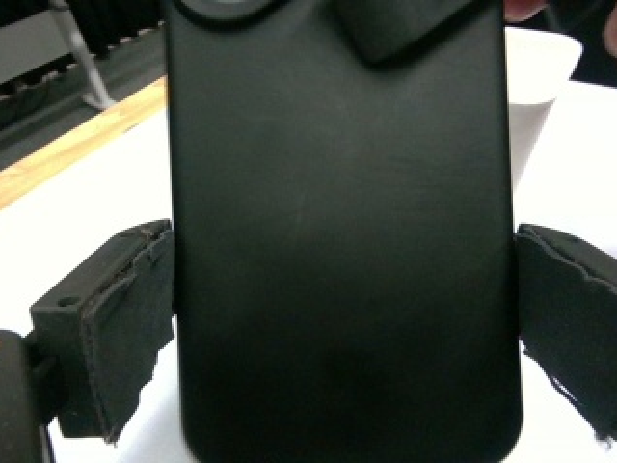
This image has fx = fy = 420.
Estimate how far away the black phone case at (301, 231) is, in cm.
9.2
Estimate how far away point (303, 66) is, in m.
0.09
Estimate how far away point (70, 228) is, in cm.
32.8
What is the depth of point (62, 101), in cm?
182.5
